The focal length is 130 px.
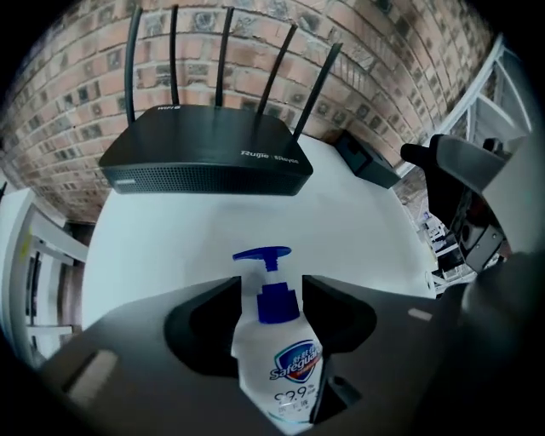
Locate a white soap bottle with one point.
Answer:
(278, 369)

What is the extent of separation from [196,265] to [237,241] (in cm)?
4.4

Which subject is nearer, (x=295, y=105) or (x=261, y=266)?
(x=261, y=266)

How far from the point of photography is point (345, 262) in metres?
0.153

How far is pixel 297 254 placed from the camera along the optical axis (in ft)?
0.450

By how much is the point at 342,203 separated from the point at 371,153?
8.43 inches

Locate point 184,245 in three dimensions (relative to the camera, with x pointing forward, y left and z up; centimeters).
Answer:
(10.3, 8.1, -2.8)

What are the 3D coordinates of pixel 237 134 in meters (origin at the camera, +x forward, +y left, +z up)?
(0.139, 0.043, 0.099)

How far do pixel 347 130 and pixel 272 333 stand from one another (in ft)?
1.630

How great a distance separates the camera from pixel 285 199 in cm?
17.2

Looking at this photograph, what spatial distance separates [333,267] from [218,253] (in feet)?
0.432

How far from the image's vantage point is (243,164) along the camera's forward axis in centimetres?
11.6

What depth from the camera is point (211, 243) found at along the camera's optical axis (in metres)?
0.114

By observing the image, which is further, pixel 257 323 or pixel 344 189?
pixel 344 189

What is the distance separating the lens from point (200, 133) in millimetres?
120

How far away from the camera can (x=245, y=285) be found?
0.345ft

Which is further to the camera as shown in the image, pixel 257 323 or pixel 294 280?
pixel 294 280

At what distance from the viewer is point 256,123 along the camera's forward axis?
0.571ft
